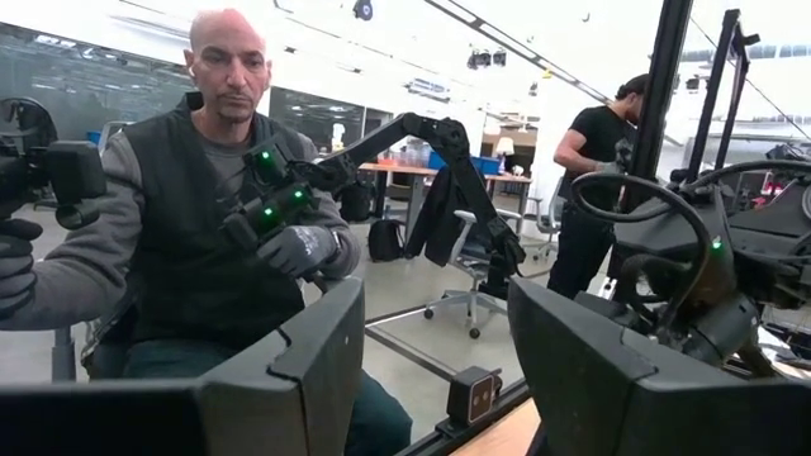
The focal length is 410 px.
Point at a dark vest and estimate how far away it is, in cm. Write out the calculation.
Pixel: (218, 299)
Opposite edges: (137, 158), (234, 347)
Apparent size = sqrt((234 - 137)^2 + (347 - 158)^2) = 212 px
True size ≈ 37.2 cm
Distance = focal length * true size / apparent size = 410 * 37.2 / 212 = 71.9 cm
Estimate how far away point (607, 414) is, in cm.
6.5
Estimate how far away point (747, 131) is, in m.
4.29
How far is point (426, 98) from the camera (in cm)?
556.5
